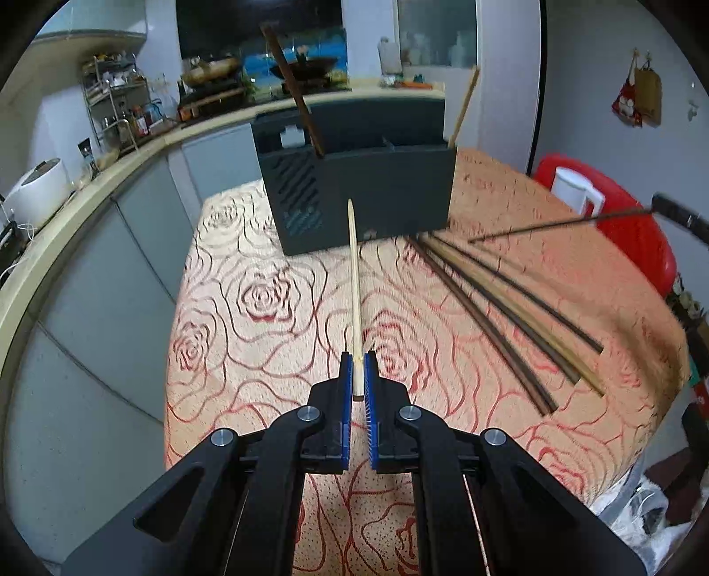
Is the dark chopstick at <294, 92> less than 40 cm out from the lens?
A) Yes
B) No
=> A
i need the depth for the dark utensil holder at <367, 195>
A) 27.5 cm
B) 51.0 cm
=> A
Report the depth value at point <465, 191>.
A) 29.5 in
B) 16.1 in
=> B
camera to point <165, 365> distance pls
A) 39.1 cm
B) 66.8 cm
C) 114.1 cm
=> B
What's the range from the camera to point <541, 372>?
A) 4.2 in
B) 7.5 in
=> B
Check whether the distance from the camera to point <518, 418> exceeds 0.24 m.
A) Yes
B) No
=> B
